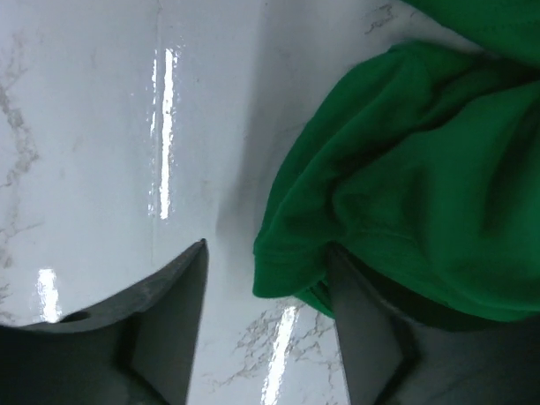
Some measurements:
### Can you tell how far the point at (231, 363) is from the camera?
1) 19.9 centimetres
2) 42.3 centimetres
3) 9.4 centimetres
1

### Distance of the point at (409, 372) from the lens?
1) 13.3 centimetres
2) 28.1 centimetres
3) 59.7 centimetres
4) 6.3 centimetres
4

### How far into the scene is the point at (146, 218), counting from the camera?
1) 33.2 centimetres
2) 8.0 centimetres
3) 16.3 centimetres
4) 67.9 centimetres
3

